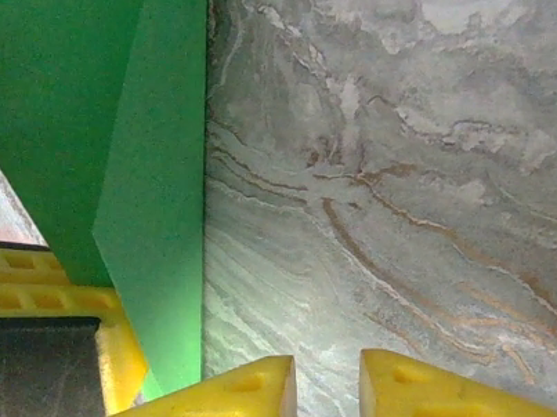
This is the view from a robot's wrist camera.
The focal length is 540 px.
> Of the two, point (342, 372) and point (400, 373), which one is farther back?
point (342, 372)
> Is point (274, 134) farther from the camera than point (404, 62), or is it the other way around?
point (274, 134)
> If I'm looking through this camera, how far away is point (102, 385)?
around 152 mm
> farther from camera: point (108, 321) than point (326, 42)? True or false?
true
